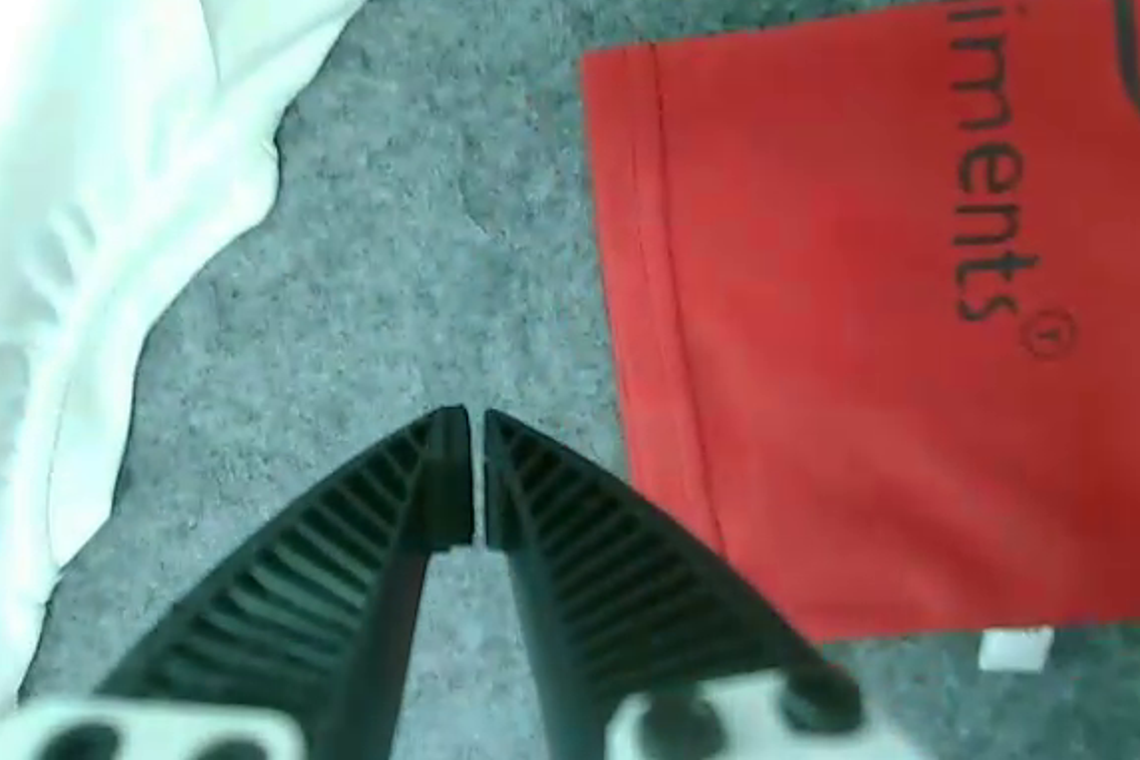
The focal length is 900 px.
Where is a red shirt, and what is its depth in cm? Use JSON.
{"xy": [844, 304], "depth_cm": 21.6}
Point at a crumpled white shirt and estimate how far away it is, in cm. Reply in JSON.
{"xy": [68, 102], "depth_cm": 18.8}
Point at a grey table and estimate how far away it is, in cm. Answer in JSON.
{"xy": [467, 162], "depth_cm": 21.9}
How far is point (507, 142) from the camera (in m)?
0.218
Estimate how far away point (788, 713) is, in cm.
7.5
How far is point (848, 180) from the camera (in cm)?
21.1
